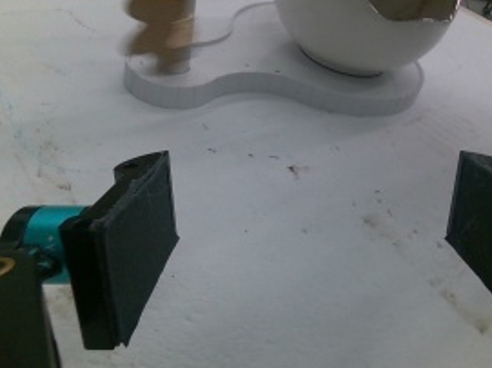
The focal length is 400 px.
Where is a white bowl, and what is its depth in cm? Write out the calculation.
Pixel: (364, 40)
Edge pixels: (276, 5), (445, 29)
Apparent span = √((445 - 276)² + (29 - 5)²) = 171 px
True span ≈ 11.7 cm
Distance = focal length × true span / apparent span = 400 × 11.7 / 171 = 27.4 cm
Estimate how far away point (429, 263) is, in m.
0.198
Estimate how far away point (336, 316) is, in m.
0.164
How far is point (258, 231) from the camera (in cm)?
18.7
